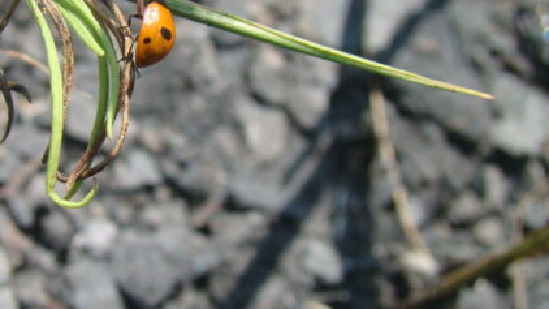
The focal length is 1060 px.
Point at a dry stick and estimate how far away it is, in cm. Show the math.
Pixel: (394, 172)
Endpoints: (371, 89), (435, 265)
Apparent span = √((435 − 371)² + (265 − 89)²) = 187 px
True span ≈ 2.8 cm
Distance = focal length × true span ÷ apparent span = 1060 × 2.8 ÷ 187 = 15.9 cm
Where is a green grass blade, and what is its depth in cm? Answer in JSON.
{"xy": [53, 108], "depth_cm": 8.8}
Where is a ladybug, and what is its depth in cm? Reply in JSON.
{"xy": [155, 33], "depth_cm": 10.5}
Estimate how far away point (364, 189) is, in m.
0.15
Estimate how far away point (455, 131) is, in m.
0.16
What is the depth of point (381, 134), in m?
0.16
